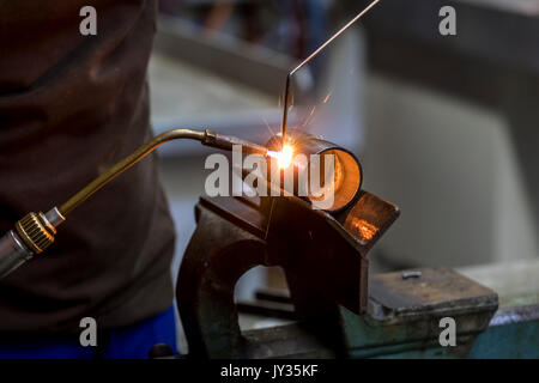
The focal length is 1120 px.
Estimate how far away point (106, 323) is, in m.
1.022
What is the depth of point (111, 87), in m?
0.967
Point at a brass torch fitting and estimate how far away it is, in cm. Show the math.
Pixel: (35, 231)
Edges: (24, 217), (47, 247)
Apparent span = √((47 - 24)² + (247 - 217)²) = 38 px
Real span ≈ 2.8 cm
Depth = focal length × real span / apparent span = 1120 × 2.8 / 38 = 82.5 cm
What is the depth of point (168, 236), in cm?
107.4
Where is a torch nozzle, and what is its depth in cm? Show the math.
Pixel: (149, 149)
Edges: (60, 208), (261, 146)
Apparent span = √((261 - 60)² + (208 - 146)²) = 210 px
Real span ≈ 16.2 cm
Depth = focal length × real span / apparent span = 1120 × 16.2 / 210 = 86.4 cm
